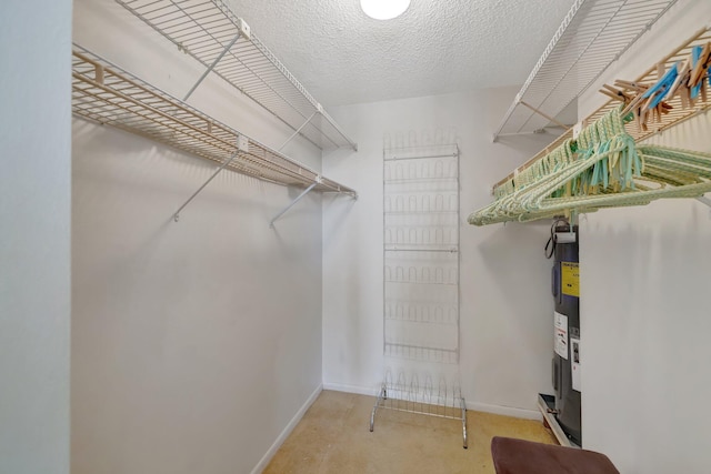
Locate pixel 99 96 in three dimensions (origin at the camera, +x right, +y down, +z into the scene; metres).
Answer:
(-0.70, -0.39, 0.70)

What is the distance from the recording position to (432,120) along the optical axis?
7.39 feet

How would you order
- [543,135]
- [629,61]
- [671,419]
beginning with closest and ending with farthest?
[671,419], [629,61], [543,135]

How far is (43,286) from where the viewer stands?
36 cm

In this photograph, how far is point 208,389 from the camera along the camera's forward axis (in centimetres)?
126

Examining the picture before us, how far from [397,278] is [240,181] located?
5.02 ft

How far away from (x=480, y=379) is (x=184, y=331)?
7.36 ft

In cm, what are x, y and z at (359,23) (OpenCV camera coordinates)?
(2, -117, 140)

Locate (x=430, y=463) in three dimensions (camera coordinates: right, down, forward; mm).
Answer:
(488, 1475, 1661)

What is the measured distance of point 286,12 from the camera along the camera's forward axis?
1.31 m

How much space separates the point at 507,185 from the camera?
1.63 metres

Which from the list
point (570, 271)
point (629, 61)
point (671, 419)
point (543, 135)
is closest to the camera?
point (671, 419)

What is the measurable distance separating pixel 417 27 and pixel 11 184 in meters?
1.74

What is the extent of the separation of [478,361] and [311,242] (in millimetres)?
1777

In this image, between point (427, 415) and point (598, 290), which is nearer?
point (598, 290)

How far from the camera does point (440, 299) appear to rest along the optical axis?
2246 mm

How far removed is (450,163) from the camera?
2.22 m

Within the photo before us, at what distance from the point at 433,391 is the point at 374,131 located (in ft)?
7.91

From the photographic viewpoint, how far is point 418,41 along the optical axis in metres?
1.54

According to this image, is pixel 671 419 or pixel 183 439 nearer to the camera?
pixel 671 419

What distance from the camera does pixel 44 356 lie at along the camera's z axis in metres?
0.36

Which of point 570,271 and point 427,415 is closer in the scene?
point 570,271

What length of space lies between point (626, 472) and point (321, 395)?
206 cm
